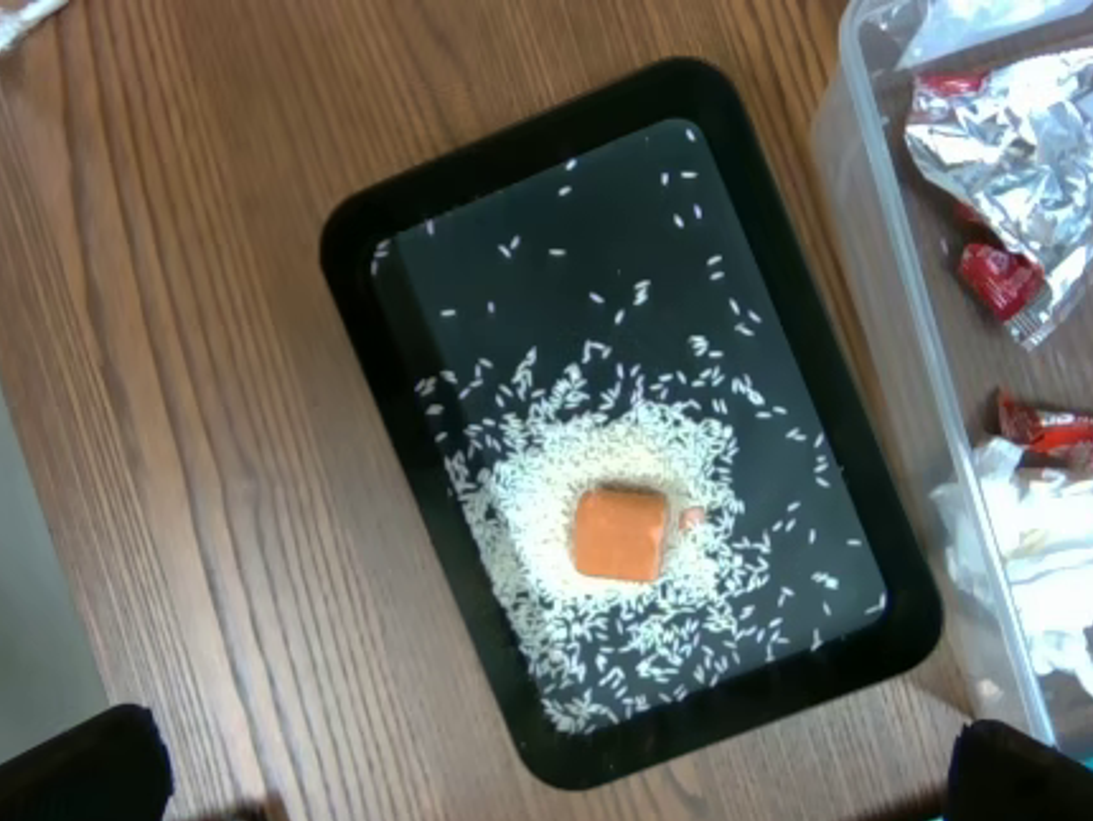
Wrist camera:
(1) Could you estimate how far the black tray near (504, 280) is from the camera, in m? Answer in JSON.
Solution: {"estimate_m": 0.380}
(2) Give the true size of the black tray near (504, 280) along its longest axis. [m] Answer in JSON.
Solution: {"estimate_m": 0.292}
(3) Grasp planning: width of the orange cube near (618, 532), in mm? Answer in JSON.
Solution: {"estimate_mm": 40}
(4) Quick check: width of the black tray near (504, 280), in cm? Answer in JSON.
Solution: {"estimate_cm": 20.2}
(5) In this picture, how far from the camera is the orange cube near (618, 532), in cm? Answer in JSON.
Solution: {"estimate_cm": 35.6}
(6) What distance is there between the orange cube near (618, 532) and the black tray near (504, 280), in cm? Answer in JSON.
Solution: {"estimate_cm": 12.7}
